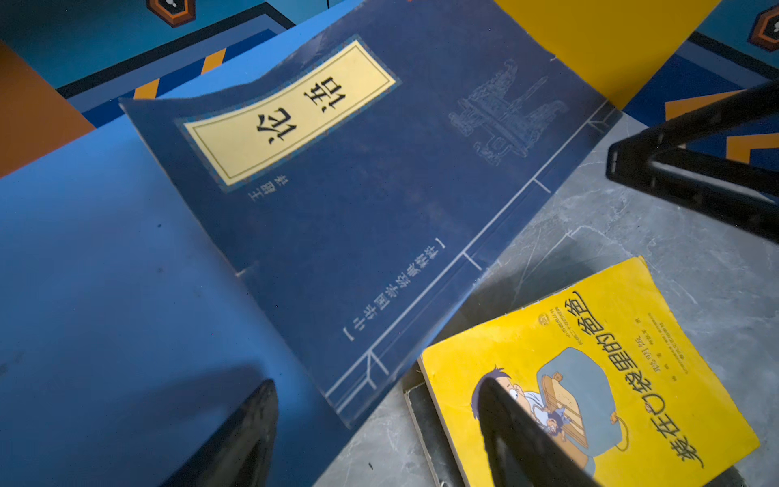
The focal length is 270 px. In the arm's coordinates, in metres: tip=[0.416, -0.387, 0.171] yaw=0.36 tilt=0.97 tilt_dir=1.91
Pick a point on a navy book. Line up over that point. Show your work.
Navy book: at (361, 175)
Spot straight below the gripper: (377, 396)
Offset right in the picture ~ -0.007 m
Offset up in the picture ~ 0.076 m
Picture right, in the arm's axes = (cos(yaw), sin(yaw)) = (cos(0.36), sin(0.36)) = (0.936, 0.352)
Picture up, in the arm's axes = (-sin(yaw), cos(yaw)) = (-0.352, 0.936)
Move = offset right * picture right + offset up * picture up = -0.007 * (0.936, 0.352) + 0.076 * (-0.352, 0.936) = (-0.033, 0.069) m
Goal = tip + move = (0.416, -0.387) + (-0.033, 0.069) = (0.383, -0.318) m
Distance to move = sqrt((-0.033)**2 + 0.069**2) = 0.076 m
Already lined up (within 0.02 m)? 0.076 >= 0.02, so no
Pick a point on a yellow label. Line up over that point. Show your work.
Yellow label: at (244, 139)
Spot straight below the gripper: (377, 396)
Offset right in the picture ~ -0.055 m
Offset up in the picture ~ 0.088 m
Picture right, in the arm's axes = (cos(yaw), sin(yaw)) = (cos(0.36), sin(0.36)) = (0.936, 0.352)
Picture up, in the arm's axes = (-sin(yaw), cos(yaw)) = (-0.352, 0.936)
Move = offset right * picture right + offset up * picture up = -0.055 * (0.936, 0.352) + 0.088 * (-0.352, 0.936) = (-0.082, 0.063) m
Goal = tip + move = (0.416, -0.387) + (-0.082, 0.063) = (0.334, -0.324) m
Distance to move = sqrt((-0.082)**2 + 0.063**2) = 0.103 m
Already lined up (within 0.02 m)? 0.103 >= 0.02, so no
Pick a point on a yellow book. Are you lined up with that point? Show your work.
Yellow book: at (593, 359)
Spot straight below the gripper: (377, 396)
Offset right in the picture ~ 0.174 m
Offset up in the picture ~ 0.022 m
Picture right, in the arm's axes = (cos(yaw), sin(yaw)) = (cos(0.36), sin(0.36)) = (0.936, 0.352)
Picture up, in the arm's axes = (-sin(yaw), cos(yaw)) = (-0.352, 0.936)
Move = offset right * picture right + offset up * picture up = 0.174 * (0.936, 0.352) + 0.022 * (-0.352, 0.936) = (0.155, 0.082) m
Goal = tip + move = (0.416, -0.387) + (0.155, 0.082) = (0.571, -0.305) m
Distance to move = sqrt(0.155**2 + 0.082**2) = 0.175 m
Lined up (within 0.02 m)? 0.175 >= 0.02, so no
